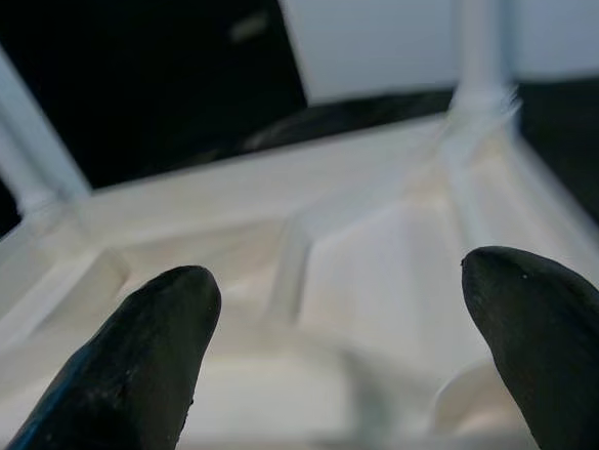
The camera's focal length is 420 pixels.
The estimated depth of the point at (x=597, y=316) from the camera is 66 mm.
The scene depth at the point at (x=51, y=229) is 347 mm.
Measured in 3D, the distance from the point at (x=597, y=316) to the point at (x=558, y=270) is 12 mm.
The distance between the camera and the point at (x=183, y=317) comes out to 83 mm.
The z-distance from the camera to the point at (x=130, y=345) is 66 mm.
